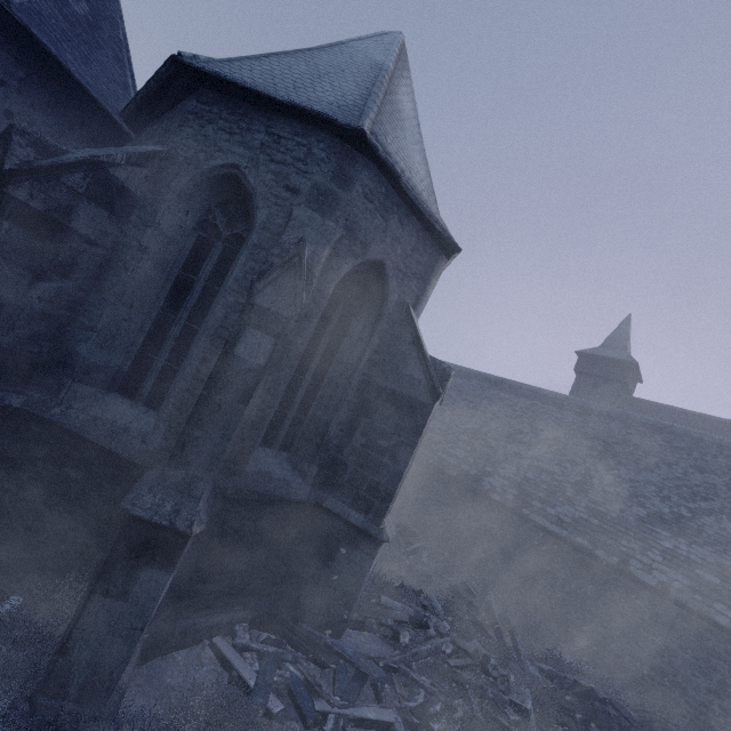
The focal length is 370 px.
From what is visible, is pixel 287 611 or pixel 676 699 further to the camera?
pixel 676 699

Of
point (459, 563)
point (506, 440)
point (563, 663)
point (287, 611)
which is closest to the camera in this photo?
point (287, 611)

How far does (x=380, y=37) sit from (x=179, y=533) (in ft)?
33.0

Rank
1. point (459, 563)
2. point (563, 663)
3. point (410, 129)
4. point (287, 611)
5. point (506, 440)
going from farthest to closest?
point (506, 440), point (459, 563), point (563, 663), point (410, 129), point (287, 611)

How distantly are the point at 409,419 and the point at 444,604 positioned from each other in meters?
6.82

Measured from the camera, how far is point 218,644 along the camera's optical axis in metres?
5.23

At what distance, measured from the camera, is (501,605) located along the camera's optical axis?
11234 mm

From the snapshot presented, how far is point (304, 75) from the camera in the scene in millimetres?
5980

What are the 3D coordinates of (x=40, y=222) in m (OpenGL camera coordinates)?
(-3.85, 1.70, -4.34)

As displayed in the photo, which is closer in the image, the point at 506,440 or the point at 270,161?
the point at 270,161

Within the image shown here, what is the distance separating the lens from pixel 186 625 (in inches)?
202

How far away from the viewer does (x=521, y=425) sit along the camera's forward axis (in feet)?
59.8

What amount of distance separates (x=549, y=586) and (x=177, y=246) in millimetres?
14342

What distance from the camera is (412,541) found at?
12.9 meters

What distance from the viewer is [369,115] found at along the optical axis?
569 centimetres

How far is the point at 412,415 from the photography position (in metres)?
6.39

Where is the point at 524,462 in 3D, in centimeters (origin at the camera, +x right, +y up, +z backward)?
(682, -413, -1565)

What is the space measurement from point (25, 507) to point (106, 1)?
1062 cm

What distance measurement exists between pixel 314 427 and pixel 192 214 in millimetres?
3812

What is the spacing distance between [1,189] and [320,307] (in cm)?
373

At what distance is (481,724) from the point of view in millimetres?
5902

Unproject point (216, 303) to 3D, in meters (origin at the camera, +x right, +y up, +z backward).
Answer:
(-2.06, 0.86, -5.05)

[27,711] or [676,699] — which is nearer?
[27,711]
